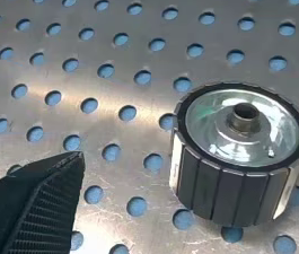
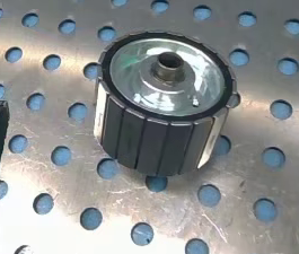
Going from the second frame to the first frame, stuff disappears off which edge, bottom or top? bottom
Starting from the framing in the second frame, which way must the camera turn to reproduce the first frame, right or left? left
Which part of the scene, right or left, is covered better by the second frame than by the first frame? right
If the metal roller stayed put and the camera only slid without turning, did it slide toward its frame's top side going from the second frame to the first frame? yes
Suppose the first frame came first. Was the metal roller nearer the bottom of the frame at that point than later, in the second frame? yes
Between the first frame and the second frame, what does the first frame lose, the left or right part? right
